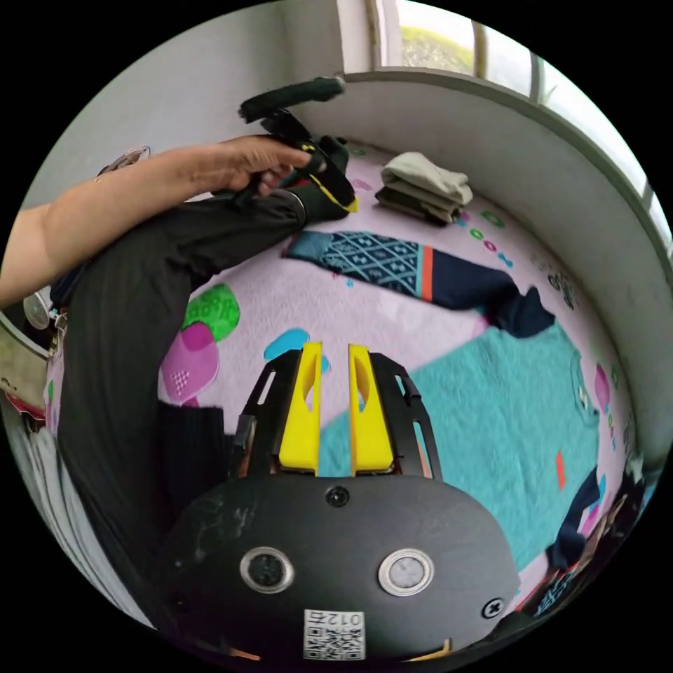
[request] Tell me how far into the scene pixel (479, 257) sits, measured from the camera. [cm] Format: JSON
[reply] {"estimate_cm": 41.3}
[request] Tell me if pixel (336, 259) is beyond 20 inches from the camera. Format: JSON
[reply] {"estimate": false}
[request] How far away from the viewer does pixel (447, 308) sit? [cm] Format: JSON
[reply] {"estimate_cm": 33.7}
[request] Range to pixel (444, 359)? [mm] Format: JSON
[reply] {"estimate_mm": 286}
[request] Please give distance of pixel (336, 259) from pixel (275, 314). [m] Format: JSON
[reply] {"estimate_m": 0.178}
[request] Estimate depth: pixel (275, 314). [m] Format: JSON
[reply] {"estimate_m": 0.349}
